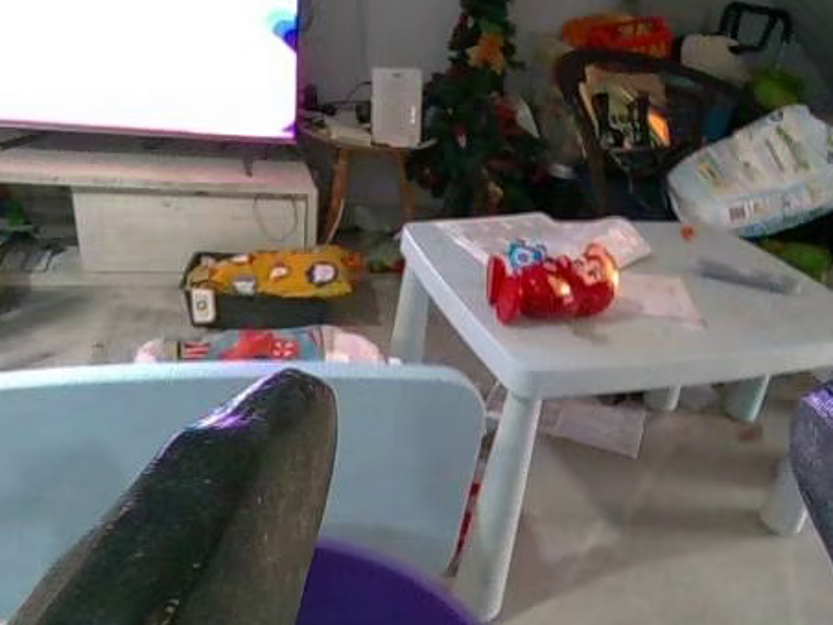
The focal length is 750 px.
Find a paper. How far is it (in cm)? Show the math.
Pixel: (485, 236)
Opposite edges: (450, 237), (645, 242)
Apparent span = √((645 - 450)² + (242 - 237)²) = 195 px
Actual span ≈ 34.9 cm
Distance = focal length × actual span / apparent span = 750 × 34.9 / 195 = 134.2 cm
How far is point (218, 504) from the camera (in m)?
0.07
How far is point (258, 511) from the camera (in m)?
0.07
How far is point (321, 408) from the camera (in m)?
0.10
